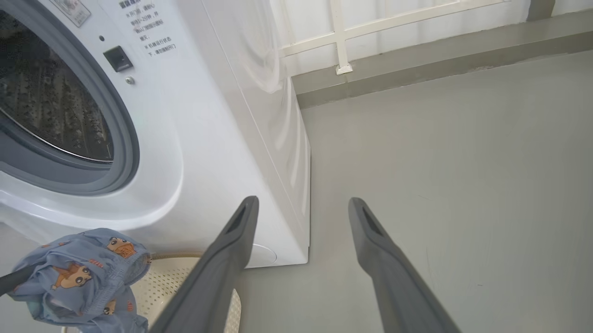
- How far off is the spot at pixel <324, 195> from whoever took this picture?
Options: 13.3 inches | 24.5 inches | 7.2 inches | 3.9 inches
- 24.5 inches
- how far past the spot at pixel <329, 298> is the spot at pixel <312, 41>, depth-wise
Options: 19.4 inches | 29.0 inches
- 19.4 inches
- In three-dimensional space, how far apart are the spot at pixel <534, 141> and the spot at pixel <127, 38>?
Options: 51.0 inches | 32.5 inches
- 32.5 inches
